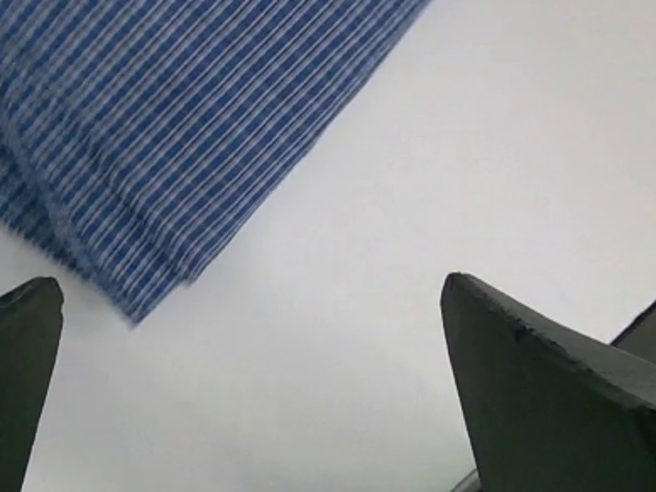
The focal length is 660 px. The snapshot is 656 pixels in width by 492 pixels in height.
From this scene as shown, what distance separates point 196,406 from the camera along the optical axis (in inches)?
11.79

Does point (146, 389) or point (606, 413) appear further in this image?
point (146, 389)

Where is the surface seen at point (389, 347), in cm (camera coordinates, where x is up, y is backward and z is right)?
(-4.8, -32.2, 2.8)

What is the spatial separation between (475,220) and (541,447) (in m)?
0.218

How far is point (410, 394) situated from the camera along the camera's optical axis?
0.334 metres

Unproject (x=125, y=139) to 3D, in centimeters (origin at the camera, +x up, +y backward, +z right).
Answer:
(4.0, -24.2, -7.7)

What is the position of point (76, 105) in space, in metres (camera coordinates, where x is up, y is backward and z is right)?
(0.052, -0.235, -0.093)

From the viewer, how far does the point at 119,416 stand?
289 mm

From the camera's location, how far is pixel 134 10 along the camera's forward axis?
8.95 inches

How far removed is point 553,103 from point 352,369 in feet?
0.505

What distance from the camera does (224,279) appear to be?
28.5 centimetres

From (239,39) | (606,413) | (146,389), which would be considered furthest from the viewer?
(146,389)

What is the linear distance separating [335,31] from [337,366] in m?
0.154

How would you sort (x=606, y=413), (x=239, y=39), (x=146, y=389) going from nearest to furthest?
1. (x=606, y=413)
2. (x=239, y=39)
3. (x=146, y=389)

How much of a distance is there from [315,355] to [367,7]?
0.156 m

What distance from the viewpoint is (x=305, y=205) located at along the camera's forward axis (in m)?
0.287

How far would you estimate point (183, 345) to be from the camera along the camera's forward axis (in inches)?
11.35

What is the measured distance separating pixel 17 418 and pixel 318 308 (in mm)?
192

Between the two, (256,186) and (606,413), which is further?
(256,186)

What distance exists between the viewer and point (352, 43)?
0.249 metres

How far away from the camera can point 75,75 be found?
0.231 m

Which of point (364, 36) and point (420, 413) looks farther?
point (420, 413)

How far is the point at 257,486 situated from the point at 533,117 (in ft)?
0.711
